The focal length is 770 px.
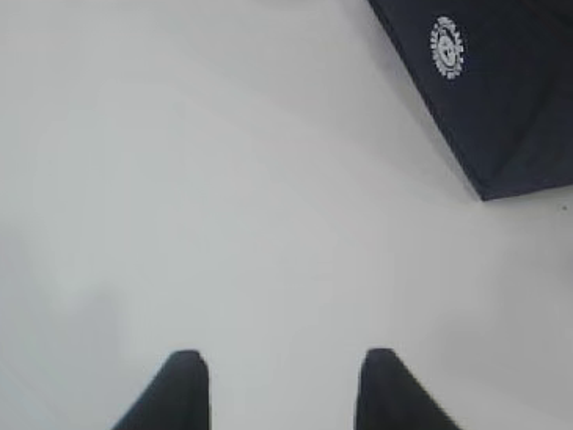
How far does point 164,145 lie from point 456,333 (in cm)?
15.7

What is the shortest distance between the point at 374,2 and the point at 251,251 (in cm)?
16.8

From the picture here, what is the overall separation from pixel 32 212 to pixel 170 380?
0.249m

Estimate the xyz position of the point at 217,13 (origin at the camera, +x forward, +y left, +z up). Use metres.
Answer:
(0.418, 0.038, 0.110)

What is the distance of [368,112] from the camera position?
14.94 inches

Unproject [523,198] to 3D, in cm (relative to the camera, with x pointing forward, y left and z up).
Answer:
(34.8, -10.6, 0.7)

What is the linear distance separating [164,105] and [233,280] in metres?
0.106

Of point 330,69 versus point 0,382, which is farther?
point 330,69

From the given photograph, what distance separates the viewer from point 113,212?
13.22 inches

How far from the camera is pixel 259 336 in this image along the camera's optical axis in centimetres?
30.3

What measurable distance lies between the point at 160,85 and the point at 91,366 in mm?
153

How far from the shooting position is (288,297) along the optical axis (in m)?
0.314

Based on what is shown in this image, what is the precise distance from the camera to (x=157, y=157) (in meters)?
0.356

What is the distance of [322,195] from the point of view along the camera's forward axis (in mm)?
346

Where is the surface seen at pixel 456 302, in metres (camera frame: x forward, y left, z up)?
(0.315, -0.068, -0.035)

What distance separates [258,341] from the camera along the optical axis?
302 mm

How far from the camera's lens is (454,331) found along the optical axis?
1.006ft

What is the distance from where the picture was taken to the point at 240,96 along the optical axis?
1.256ft

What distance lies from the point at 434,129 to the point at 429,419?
29.2 centimetres
